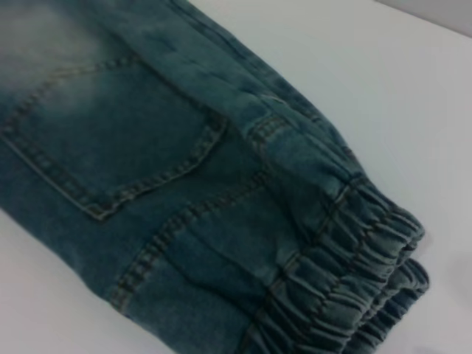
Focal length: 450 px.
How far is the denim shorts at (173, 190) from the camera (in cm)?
30.7
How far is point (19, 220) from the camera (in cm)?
29.1
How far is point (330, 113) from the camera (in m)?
0.321
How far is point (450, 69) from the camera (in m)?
0.329
